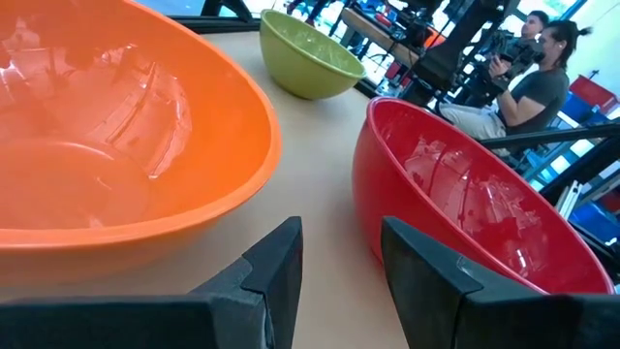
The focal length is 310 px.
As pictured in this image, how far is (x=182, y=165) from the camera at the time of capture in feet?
0.78

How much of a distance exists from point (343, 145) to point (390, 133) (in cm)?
13.1

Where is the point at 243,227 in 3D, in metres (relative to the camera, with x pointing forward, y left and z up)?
(0.271, 0.060, -0.043)

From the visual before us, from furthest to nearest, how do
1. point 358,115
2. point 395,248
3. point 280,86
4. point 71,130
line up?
point 358,115, point 280,86, point 71,130, point 395,248

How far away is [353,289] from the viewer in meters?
0.28

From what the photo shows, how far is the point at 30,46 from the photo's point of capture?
0.20 m

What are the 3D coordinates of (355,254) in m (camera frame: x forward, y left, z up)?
(0.314, -0.042, -0.076)

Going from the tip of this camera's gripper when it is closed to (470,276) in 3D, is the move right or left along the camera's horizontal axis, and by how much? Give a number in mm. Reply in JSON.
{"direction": "right", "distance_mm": 22}

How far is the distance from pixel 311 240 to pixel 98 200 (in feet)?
0.57

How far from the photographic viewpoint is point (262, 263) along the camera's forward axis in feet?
0.23

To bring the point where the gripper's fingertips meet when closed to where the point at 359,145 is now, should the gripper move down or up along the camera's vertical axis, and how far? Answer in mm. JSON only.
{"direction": "up", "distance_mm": 49}

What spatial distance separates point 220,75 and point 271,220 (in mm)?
135

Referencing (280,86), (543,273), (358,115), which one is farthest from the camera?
(358,115)

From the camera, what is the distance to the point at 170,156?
241 millimetres

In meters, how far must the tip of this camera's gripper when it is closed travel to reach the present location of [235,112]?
0.15

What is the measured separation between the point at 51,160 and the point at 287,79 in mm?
333

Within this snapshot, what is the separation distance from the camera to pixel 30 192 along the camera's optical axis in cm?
18.8

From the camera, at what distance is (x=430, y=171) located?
40.1cm

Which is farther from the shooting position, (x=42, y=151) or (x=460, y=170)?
(x=460, y=170)

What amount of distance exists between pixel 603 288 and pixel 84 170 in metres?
0.44

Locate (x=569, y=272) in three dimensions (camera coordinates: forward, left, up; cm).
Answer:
(30.7, -25.4, -9.4)

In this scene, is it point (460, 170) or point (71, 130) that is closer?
point (71, 130)

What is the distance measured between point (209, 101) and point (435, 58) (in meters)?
0.55

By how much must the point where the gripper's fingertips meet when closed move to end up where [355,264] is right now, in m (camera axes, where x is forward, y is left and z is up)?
(0.193, -0.031, -0.064)

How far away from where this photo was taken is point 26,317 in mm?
35

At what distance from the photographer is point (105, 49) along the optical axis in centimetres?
22.7

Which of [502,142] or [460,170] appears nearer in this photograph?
[460,170]
